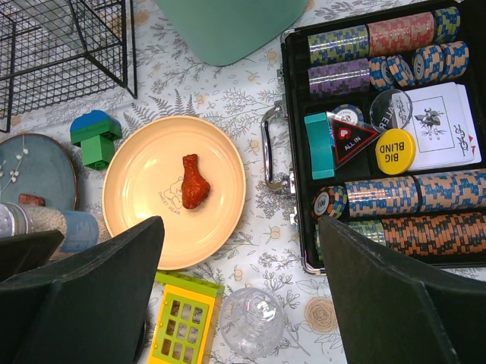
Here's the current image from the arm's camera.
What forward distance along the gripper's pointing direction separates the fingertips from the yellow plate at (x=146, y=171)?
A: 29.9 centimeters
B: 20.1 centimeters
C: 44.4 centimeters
B
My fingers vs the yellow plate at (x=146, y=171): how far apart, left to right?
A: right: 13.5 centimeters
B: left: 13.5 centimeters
B
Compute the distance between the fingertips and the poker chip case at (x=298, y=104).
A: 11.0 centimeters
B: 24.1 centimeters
B
